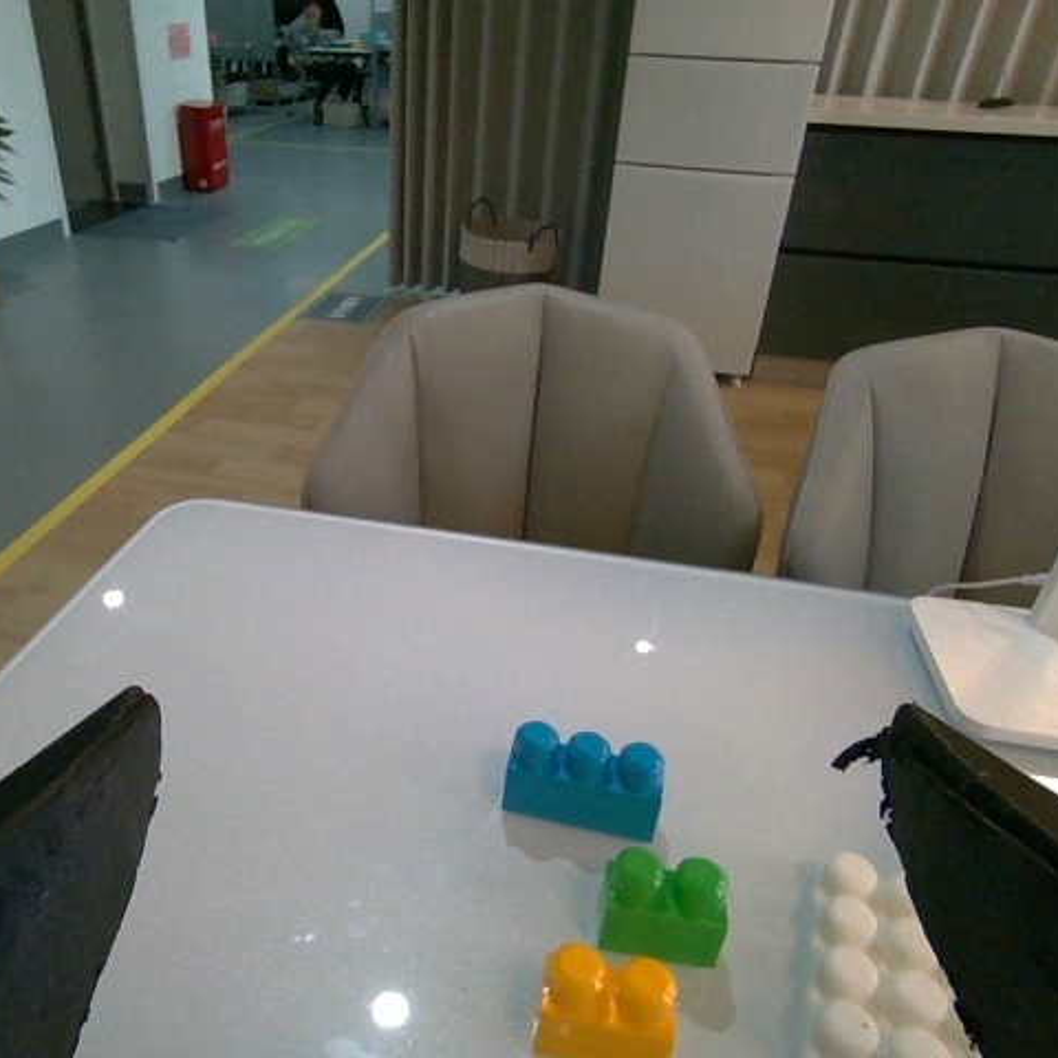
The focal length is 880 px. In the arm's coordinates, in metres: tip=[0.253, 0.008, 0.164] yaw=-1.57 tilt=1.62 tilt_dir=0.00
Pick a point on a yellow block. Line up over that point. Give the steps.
Yellow block: pixel (609, 1003)
Where the gripper would land: below the image
Offset right in the image ≈ 0.080 m
Offset up in the image ≈ 0.174 m
Image right, in the arm's axes = (cos(yaw), sin(yaw)) = (cos(-1.57), sin(-1.57)) = (0.001, -1.000)
Image up, in the arm's axes = (-sin(yaw), cos(yaw)) = (1.000, 0.001)
Move = offset right · image right + offset up · image up = 0.080 · (0.001, -1.000) + 0.174 · (1.000, 0.001) = (0.174, -0.080) m
Target = tip + move = (0.253, 0.008) + (0.174, -0.080) = (0.427, -0.072) m
Distance to move = √(0.174² + (-0.080)²) = 0.192 m
Lined up already (within 0.02 m)? 0.192 ≥ 0.02, so no
